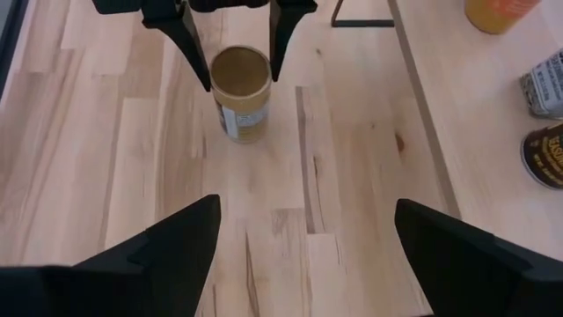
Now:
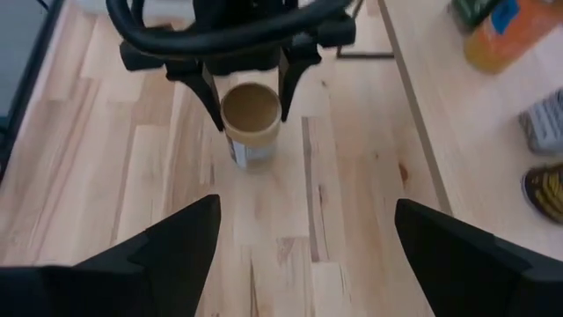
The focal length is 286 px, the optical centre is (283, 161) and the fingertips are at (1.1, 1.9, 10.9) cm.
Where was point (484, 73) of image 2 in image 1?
[486, 33]
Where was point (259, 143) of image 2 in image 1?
[250, 109]
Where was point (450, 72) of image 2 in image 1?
[451, 33]
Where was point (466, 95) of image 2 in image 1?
[467, 57]
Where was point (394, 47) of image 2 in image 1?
[392, 7]
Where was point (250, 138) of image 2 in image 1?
[240, 103]
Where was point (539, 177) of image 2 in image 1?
[539, 141]
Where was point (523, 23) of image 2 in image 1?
out of view
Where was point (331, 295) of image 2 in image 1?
[326, 265]
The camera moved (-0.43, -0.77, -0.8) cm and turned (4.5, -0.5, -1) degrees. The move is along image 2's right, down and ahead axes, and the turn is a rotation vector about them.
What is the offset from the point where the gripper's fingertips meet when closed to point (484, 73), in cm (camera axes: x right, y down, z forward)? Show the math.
In image 1: (486, 33)
Lens distortion: small, but the parallax is too slight for a reliable depth
Estimated depth ≈ 27.2 cm
Right of the camera ≈ 19.4 cm
Down from the camera ≈ -8.5 cm
Offset = (right, down, depth) − fingertips = (19.4, -8.5, 27.2) − (1.1, 1.9, 10.9) = (18.3, -10.4, 16.3) cm
Would the fingertips close on that exact spot? no
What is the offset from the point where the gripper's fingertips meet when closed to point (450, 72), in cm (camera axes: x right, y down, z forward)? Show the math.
In image 1: (451, 33)
Lens distortion: small
Without the rotation = (451, 33) rotated by (-4.5, 0.5, 1) degrees = (451, 61)
Parallax in y = 61 − 72 = -11 px
Pixels from centre = 61 − 161 = -100 px
Depth = (focal length × move down − pixels from centre × move ahead) ÷ parallax = (286 × (-0.77) − (-100) × (-0.8)) ÷ (-11) = (-220.22 − 80) ÷ (-11) = -300.22 ÷ (-11) = 27.3 cm
Right of the camera ≈ 16.2 cm
Down from the camera ≈ -8.6 cm
Offset = (right, down, depth) − fingertips = (16.2, -8.6, 27.3) − (1.1, 1.9, 10.9) = (15.1, -10.5, 16.4) cm
Would the fingertips close on that exact spot? no
